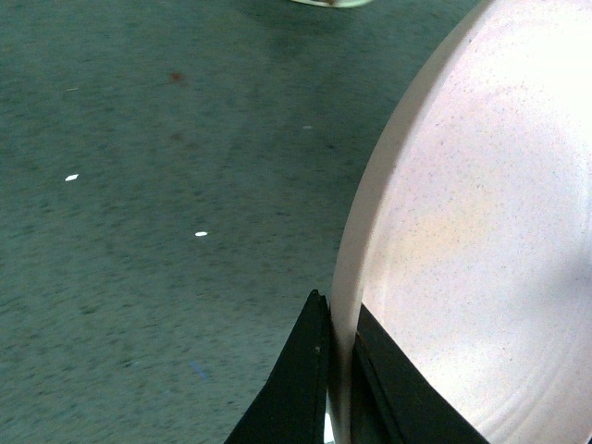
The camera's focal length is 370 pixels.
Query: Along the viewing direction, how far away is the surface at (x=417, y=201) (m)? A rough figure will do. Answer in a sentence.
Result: The range from the camera to the surface at (x=417, y=201) is 0.11m.
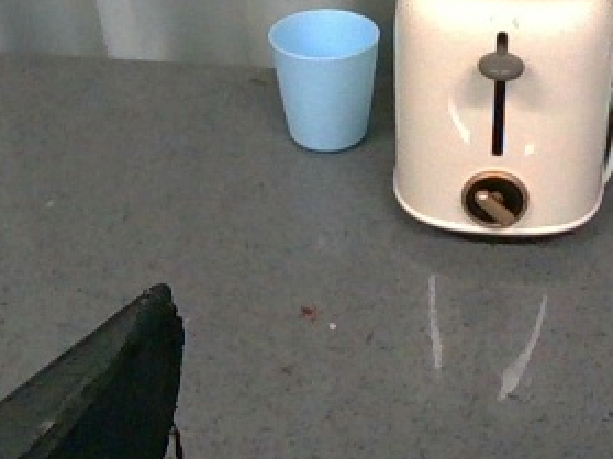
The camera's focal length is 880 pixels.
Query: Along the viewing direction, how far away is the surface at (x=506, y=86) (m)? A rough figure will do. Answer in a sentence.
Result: The range from the camera to the surface at (x=506, y=86) is 0.46m.
